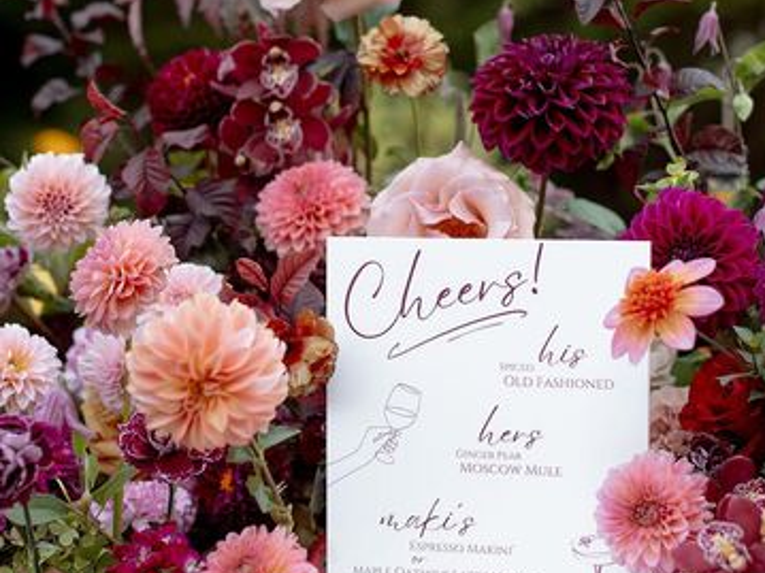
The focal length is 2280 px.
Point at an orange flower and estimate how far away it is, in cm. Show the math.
Location: (207, 373)
Edge pixels: (128, 358), (286, 390)
Apparent size = √((286 − 128)² + (390 − 358)²) = 161 px
Actual size ≈ 9.2 cm
Distance = focal length × actual size ÷ apparent size = 2280 × 9.2 ÷ 161 = 130.3 cm
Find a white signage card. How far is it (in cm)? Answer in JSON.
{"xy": [480, 439], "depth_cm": 144.3}
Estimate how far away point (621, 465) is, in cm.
140.4
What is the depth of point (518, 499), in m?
1.437
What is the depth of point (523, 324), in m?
1.432
